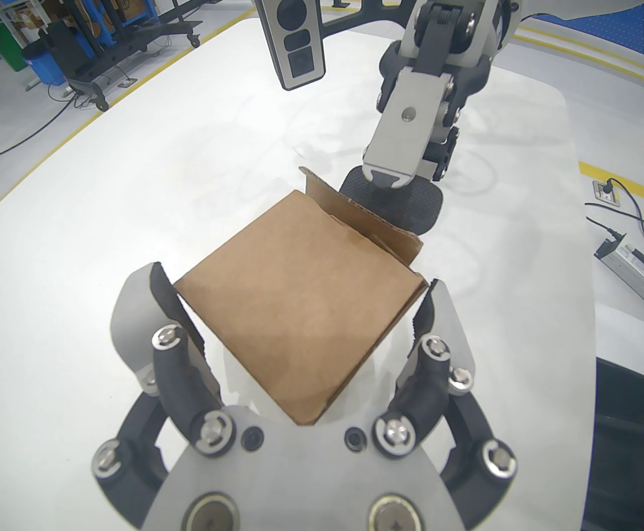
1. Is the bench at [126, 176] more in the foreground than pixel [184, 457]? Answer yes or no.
No.
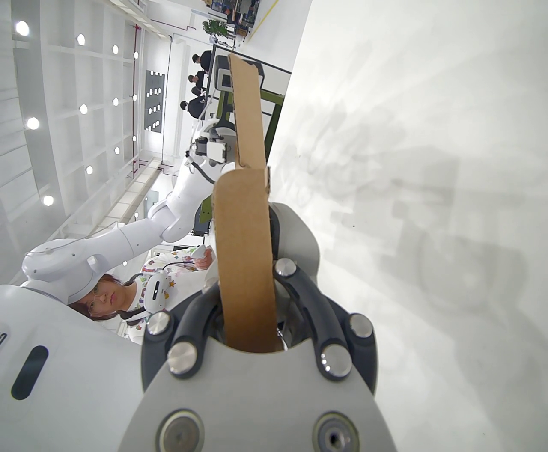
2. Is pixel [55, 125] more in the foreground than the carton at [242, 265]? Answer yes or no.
No.
